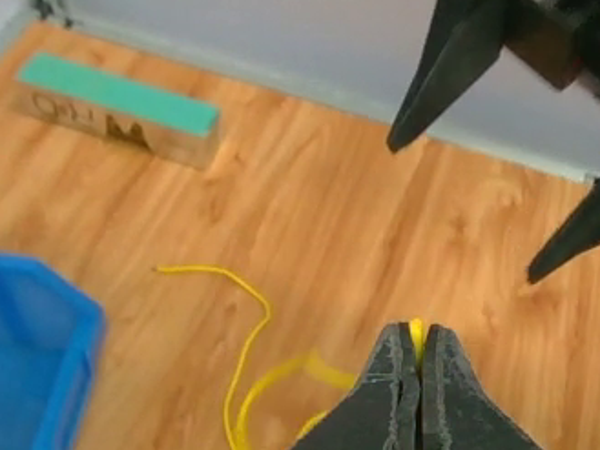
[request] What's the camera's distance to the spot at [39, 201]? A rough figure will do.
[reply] Depth: 76 cm.
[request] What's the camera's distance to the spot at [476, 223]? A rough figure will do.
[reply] Depth: 76 cm.
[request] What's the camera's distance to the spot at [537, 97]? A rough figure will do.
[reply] Depth: 81 cm.
